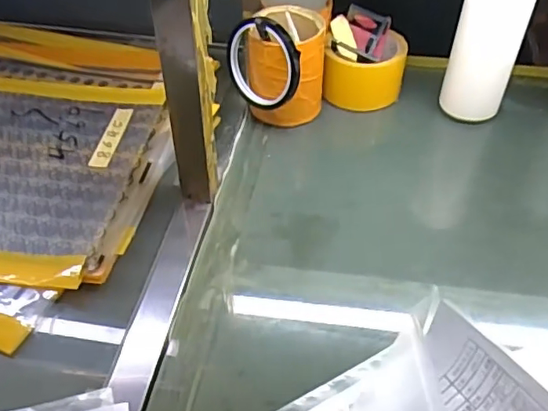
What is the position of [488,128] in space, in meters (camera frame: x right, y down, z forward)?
(0.242, -0.087, 0.642)

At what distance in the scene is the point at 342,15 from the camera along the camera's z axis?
0.644 meters

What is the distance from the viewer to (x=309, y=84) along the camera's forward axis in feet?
1.958

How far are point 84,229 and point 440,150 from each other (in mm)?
401

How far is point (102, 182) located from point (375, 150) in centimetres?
30.6

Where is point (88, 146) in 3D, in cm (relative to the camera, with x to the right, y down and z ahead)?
(-19.3, -6.2, 59.0)

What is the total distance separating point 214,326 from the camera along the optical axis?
1.502 ft

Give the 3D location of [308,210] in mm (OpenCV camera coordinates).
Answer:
(33, 5, 543)

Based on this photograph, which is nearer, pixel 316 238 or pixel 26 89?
pixel 316 238

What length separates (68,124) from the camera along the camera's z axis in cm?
61.6

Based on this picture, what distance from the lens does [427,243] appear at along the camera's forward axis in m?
0.522

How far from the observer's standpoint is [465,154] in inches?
25.48

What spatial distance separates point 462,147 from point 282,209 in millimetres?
245

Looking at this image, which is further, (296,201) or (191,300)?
(296,201)

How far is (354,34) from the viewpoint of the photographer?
0.635 meters

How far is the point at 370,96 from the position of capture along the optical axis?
2.090 ft

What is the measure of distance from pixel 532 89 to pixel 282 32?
12.06 inches

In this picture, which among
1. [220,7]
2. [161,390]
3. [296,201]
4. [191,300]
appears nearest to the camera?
[161,390]

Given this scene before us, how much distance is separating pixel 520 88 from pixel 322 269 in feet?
1.141

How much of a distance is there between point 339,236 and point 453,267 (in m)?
0.103

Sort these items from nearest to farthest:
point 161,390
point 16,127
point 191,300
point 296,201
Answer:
point 161,390 → point 191,300 → point 296,201 → point 16,127

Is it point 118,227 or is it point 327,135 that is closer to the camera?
point 118,227

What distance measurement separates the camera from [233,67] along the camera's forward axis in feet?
1.985
